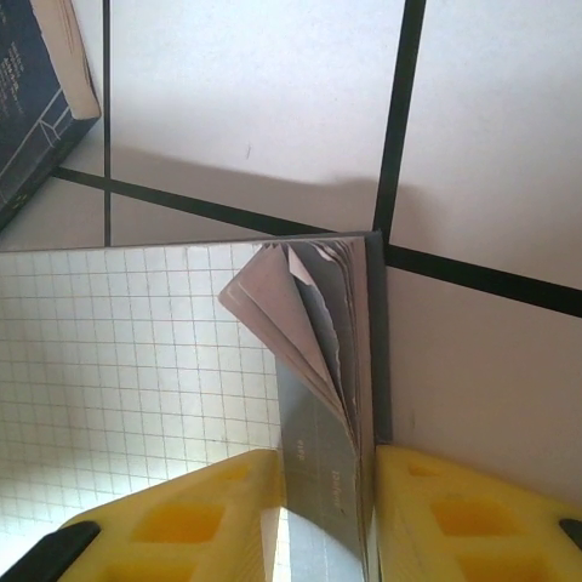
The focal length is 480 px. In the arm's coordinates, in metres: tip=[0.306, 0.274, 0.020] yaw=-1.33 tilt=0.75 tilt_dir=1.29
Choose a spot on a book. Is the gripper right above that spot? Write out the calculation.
Book: at (15, 103)
Where the gripper would land: (328, 472)
Offset right in the picture ≈ -0.122 m
Offset up in the picture ≈ 0.092 m
Picture right, in the arm's axes = (cos(yaw), sin(yaw)) = (cos(-1.33), sin(-1.33)) = (0.238, -0.971)
Picture up, in the arm's axes = (-sin(yaw), cos(yaw)) = (0.971, 0.238)
Move = offset right · picture right + offset up · picture up = -0.122 · (0.238, -0.971) + 0.092 · (0.971, 0.238) = (0.060, 0.140) m
New position = tip + move = (0.306, 0.274) + (0.060, 0.140) = (0.366, 0.414) m
Distance to move = √(0.060² + 0.140²) = 0.152 m
Lined up (within 0.02 m)? 0.152 ≥ 0.02, so no
